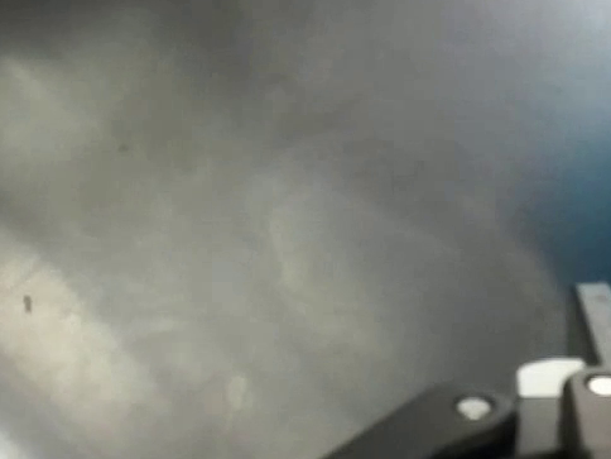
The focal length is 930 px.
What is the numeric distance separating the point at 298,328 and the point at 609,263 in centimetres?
7.2

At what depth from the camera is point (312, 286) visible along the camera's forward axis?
0.692 feet

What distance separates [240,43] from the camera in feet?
0.654

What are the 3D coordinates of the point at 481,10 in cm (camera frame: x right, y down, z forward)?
(3.6, -4.5, 19.0)

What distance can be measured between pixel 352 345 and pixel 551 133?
0.066 metres

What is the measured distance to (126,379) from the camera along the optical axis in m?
0.223

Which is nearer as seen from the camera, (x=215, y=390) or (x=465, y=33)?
(x=465, y=33)

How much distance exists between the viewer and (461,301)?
207 mm

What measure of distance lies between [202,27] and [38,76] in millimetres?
36

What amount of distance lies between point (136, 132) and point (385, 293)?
0.064m

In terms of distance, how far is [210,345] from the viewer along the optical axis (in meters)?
0.218

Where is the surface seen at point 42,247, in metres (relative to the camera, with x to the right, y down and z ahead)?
(-0.056, 0.004, 0.218)

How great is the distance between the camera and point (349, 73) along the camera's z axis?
7.77 inches

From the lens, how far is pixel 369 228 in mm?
206

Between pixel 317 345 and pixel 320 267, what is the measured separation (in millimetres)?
19

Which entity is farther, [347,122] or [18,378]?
[18,378]

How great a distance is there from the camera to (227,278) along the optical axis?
0.700 feet

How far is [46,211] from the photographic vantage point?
216mm

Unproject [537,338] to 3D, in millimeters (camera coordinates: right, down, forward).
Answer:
(53, 25, 206)

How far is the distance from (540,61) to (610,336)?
7.3 centimetres
